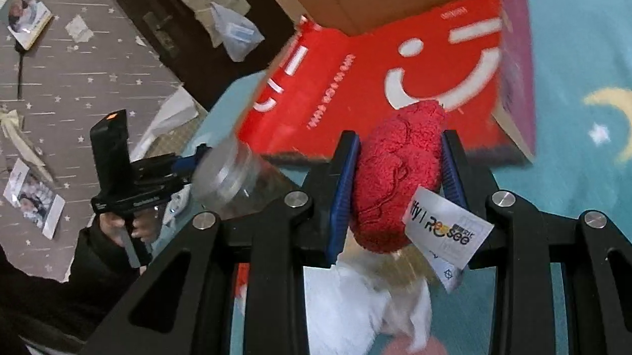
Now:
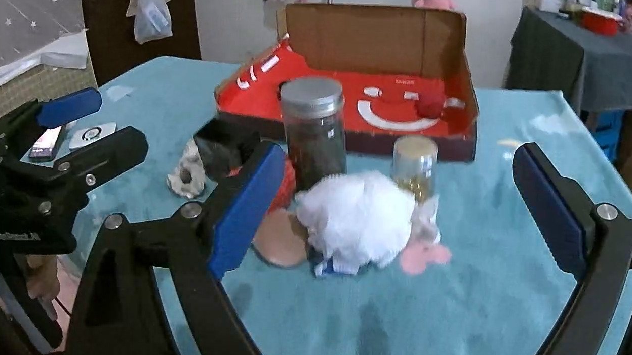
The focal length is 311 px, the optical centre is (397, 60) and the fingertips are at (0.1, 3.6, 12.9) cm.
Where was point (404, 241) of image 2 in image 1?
[365, 347]
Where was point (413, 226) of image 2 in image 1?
[385, 326]
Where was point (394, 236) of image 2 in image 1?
[346, 344]
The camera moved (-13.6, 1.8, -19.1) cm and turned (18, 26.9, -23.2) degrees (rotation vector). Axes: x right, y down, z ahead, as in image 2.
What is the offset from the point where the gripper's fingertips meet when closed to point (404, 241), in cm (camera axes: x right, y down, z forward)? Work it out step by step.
Match in image 1: (365, 347)
Lens distortion: too large to triangulate
Estimated depth ≈ 22.0 cm
Right of the camera ≈ 0.6 cm
Down from the camera ≈ 14.6 cm
From the fingertips = (right, down, depth) − fingertips = (0.6, 14.6, 22.0) − (0.1, 3.6, 12.9) = (0.5, 11.0, 9.1) cm
Between the fingers? no
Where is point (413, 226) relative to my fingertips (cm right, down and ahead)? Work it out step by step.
Match in image 1: (385, 326)
Lens distortion: too large to triangulate
Estimated depth ≈ 24.7 cm
Right of the camera ≈ 1.5 cm
Down from the camera ≈ 14.7 cm
From the fingertips = (right, down, depth) − fingertips = (1.5, 14.7, 24.7) − (0.1, 3.6, 12.9) = (1.4, 11.1, 11.8) cm
Between the fingers? no
